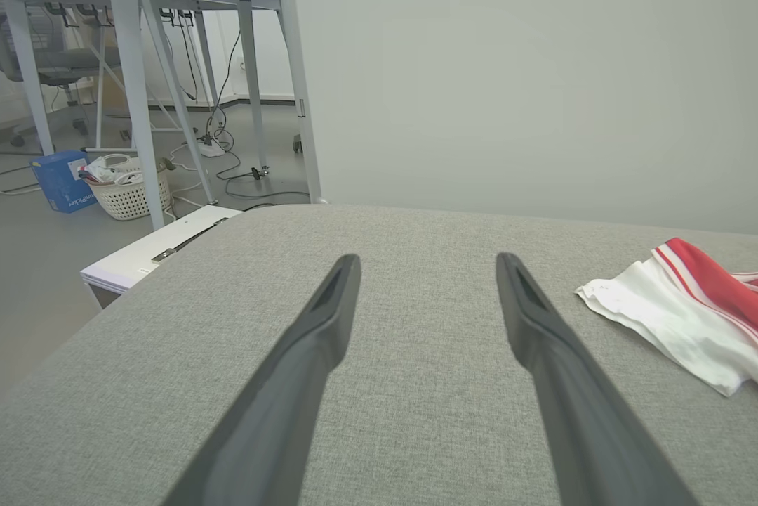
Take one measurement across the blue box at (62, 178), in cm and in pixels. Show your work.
Physical size ~ 21.0 cm
Edges: (56, 153), (72, 211)
Apparent size = sqrt((72 - 56)**2 + (211 - 153)**2) = 60 px
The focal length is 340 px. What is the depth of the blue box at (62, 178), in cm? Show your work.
Depth = focal length * physical size / apparent size = 340 * 21.0 / 60 = 119.0 cm
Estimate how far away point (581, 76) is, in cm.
55.4
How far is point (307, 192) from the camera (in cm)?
144.0
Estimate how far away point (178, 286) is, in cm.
33.0
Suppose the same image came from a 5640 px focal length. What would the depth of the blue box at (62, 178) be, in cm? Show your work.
Depth = focal length * physical size / apparent size = 5640 * 21.0 / 60 = 1974.0 cm
